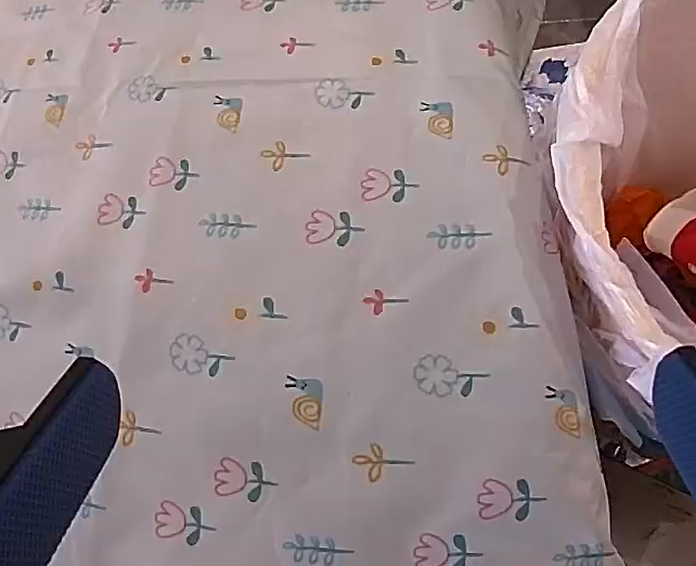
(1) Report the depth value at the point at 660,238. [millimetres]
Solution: 372mm
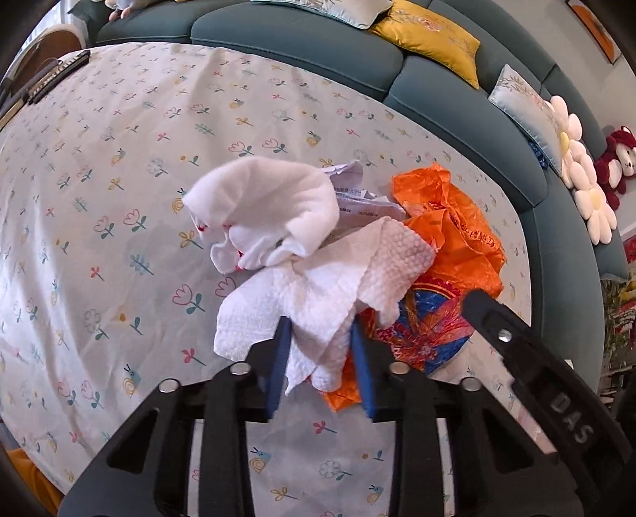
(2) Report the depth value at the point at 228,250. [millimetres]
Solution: 145mm
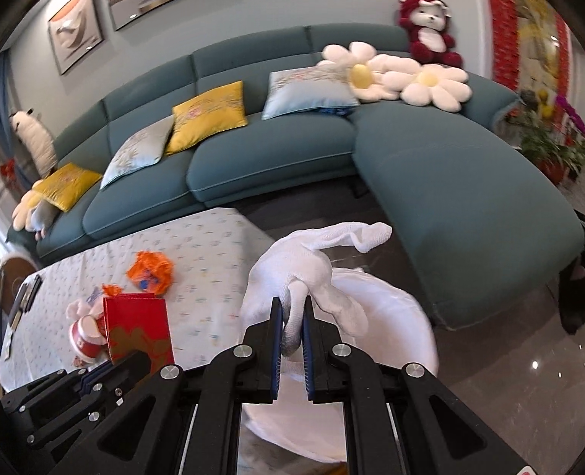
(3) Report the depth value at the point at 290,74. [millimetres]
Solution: 1001mm
